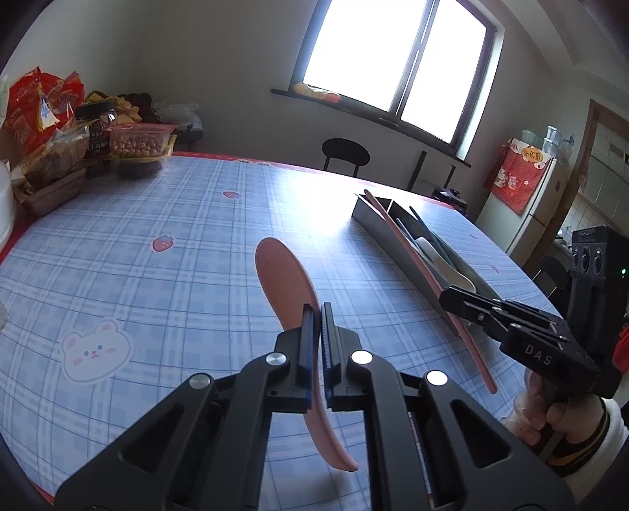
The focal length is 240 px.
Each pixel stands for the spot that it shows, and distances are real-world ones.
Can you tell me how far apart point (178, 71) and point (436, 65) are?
162.2cm

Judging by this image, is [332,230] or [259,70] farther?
[259,70]

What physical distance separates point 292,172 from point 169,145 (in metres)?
0.28

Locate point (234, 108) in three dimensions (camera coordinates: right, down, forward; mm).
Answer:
(-394, -711, 1003)

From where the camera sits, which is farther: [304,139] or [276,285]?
[304,139]

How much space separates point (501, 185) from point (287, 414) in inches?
84.40

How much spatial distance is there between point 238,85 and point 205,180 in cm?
90.9

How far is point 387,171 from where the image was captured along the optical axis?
1.46 m

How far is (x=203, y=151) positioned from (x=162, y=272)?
1118mm

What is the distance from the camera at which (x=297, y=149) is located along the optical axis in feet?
4.02

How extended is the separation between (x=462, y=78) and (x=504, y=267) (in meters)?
1.71

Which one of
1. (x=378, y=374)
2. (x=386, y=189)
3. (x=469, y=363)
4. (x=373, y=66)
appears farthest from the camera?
(x=373, y=66)

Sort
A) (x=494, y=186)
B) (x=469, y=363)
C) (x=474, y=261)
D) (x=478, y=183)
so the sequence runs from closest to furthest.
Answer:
(x=469, y=363), (x=474, y=261), (x=494, y=186), (x=478, y=183)

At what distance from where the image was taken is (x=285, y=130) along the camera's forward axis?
114.8 cm

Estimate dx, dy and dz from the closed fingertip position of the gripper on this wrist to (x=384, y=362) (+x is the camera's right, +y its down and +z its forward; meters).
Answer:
(0.025, 0.004, -0.055)

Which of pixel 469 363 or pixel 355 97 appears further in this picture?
pixel 355 97

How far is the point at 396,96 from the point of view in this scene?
1271 millimetres

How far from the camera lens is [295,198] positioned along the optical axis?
1.350 feet

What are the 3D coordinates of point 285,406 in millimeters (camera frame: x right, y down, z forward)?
(-9, 49, 65)

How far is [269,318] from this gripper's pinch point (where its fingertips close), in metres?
0.08

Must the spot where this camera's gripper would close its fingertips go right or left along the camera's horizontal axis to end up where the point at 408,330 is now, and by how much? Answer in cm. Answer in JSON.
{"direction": "right", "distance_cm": 9.5}

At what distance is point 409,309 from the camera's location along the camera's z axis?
0.828 feet

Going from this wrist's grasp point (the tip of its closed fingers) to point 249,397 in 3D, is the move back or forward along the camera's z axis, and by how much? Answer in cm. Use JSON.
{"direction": "back", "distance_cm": 7.1}

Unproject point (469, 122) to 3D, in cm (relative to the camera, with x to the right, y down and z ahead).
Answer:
(124.5, -103.9, 143.7)

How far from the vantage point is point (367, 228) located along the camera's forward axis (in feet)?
1.25

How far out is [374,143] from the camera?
51.96 inches

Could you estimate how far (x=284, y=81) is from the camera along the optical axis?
39.06 inches
